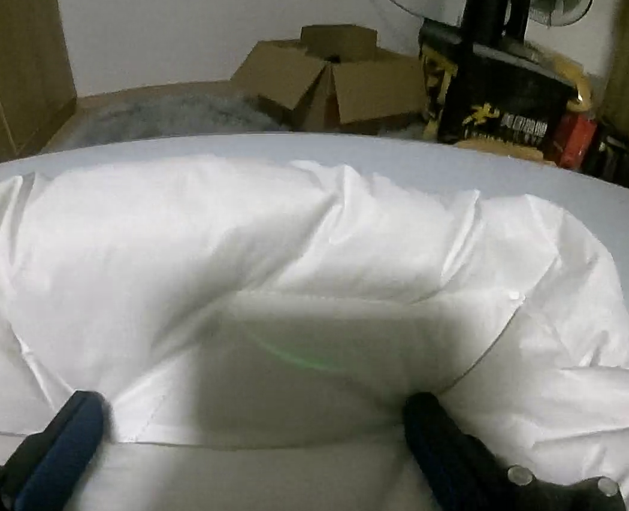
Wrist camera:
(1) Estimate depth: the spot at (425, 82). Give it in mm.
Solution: 1222 mm
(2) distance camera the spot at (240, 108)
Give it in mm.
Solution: 1279 mm
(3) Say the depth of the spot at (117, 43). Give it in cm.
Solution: 123.0 cm
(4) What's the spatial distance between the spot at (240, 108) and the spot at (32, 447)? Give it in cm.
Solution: 137.5 cm
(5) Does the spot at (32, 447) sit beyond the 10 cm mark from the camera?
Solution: Nope
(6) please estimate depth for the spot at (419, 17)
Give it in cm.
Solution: 132.4 cm
